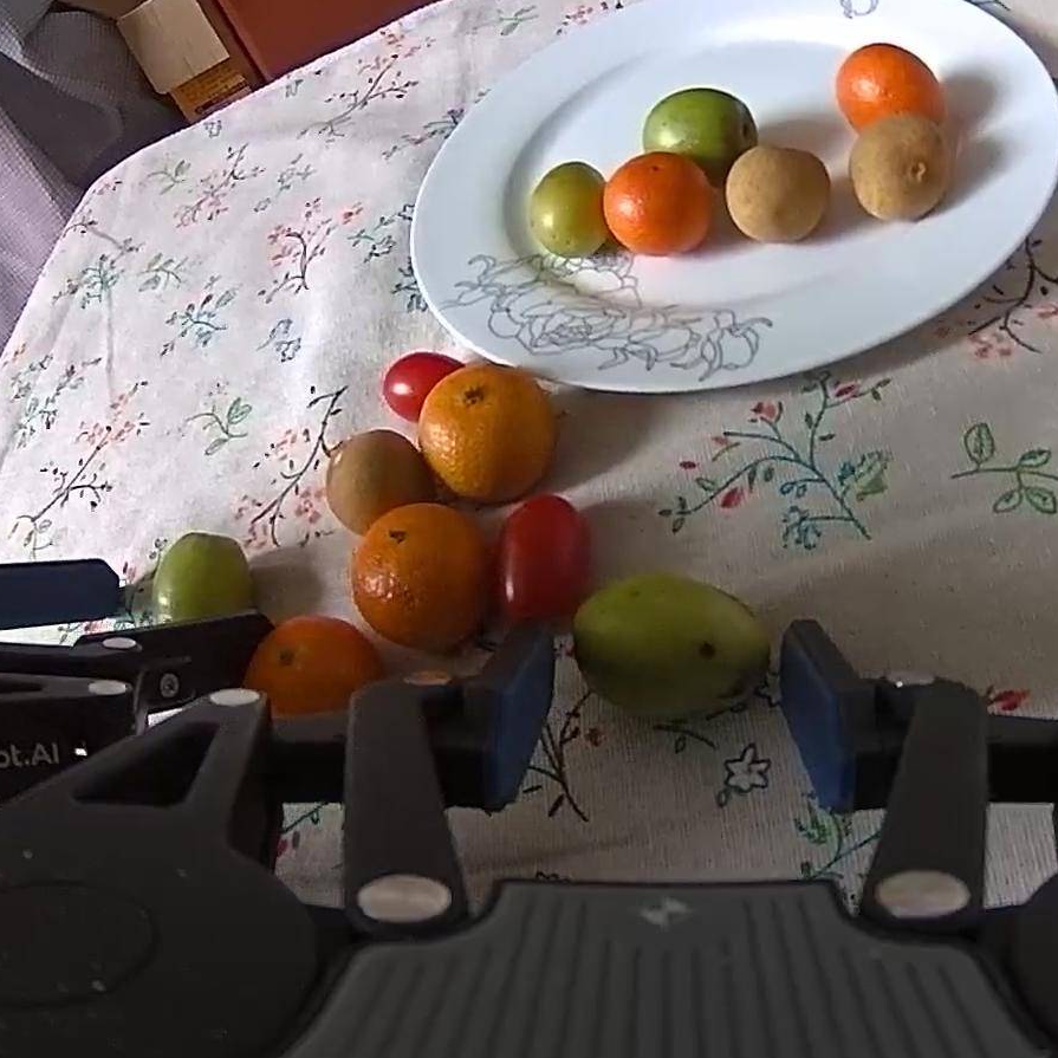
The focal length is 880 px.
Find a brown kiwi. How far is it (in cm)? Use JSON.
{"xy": [900, 158], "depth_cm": 21.2}
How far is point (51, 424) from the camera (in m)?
0.305
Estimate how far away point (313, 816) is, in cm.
17.4
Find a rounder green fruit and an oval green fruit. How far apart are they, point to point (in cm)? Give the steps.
Rounder green fruit: pixel (709, 127), depth ≈ 23.9 cm
Oval green fruit: pixel (663, 643), depth ≈ 15.5 cm
Difference in the image plane ≈ 12.5 cm
Depth difference = 23.9 − 15.5 = 8.4 cm
Total distance = √(difference in the image plane² + depth difference²) = √(12.5² + 8.4²) = 15.1 cm
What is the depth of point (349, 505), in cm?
20.1
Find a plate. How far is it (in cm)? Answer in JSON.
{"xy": [729, 313], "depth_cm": 21.8}
